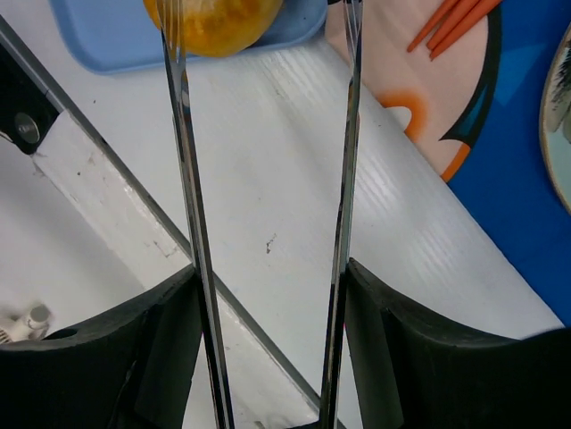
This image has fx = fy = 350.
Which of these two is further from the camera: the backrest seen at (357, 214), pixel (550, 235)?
Not in the image.
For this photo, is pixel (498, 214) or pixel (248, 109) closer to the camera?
pixel (498, 214)
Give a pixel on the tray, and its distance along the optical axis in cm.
(107, 36), 26.8 centimetres
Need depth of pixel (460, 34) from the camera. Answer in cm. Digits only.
19.0
